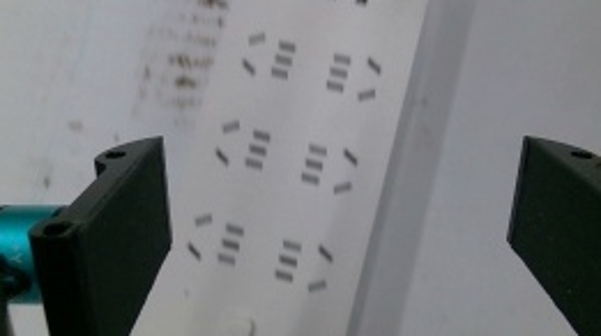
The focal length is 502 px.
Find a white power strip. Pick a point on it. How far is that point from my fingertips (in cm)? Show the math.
Where the fingertips would meet: pixel (339, 196), depth ≈ 11.4 cm
White power strip: pixel (297, 173), depth ≈ 21.4 cm
Ahead = object depth - fingertip depth = 21.4 - 11.4 = 10.0 cm
Right of the fingertips ≈ -0.9 cm
Down from the fingertips ≈ -0.3 cm
Distance = sqrt(ahead^2 + right^2 + down^2) = sqrt(10.0^2 + (-0.9)^2 + (-0.3)^2) = 10.0 cm
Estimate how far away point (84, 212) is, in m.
0.076
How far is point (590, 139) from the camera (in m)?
0.235
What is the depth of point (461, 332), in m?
0.226
